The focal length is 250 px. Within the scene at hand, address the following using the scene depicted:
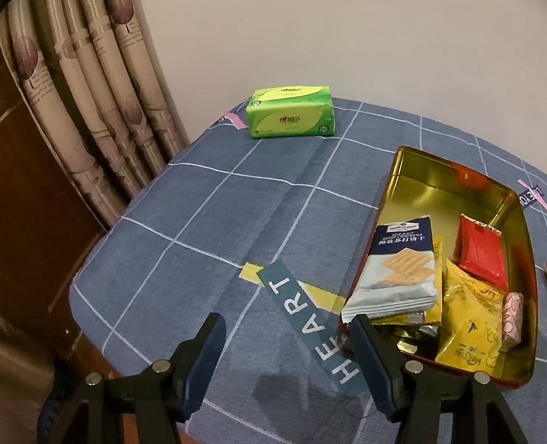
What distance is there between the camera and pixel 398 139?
1.154 feet

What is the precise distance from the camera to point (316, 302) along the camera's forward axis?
7.88 inches

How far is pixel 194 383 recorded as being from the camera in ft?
0.215

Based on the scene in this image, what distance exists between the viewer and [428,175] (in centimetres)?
26.5

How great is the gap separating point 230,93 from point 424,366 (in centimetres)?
69.7

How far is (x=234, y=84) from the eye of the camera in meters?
0.579

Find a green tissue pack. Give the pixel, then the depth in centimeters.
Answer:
(292, 112), 34.5 centimeters

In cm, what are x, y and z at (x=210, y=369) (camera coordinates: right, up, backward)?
(-2.5, -5.6, -8.0)

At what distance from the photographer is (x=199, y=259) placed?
0.814ft

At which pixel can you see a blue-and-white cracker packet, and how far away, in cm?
(396,271), 14.3 cm

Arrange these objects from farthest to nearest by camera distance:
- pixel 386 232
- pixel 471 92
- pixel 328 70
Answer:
pixel 328 70 > pixel 471 92 > pixel 386 232

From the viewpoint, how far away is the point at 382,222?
0.245 meters

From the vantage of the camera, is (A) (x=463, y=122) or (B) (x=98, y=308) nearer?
(B) (x=98, y=308)

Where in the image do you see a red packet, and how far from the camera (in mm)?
(481, 255), 172 mm

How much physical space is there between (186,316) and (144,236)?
131 mm

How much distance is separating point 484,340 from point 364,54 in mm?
498

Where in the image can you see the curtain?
(90, 93)

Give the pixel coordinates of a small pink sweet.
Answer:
(511,321)

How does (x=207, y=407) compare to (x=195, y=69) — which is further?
(x=195, y=69)

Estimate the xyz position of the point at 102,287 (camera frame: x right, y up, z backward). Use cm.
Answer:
(-20.9, -7.2, -24.1)

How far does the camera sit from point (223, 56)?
20.61 inches

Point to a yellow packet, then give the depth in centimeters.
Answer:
[473,327], 11.9 centimeters

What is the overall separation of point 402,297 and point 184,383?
120mm
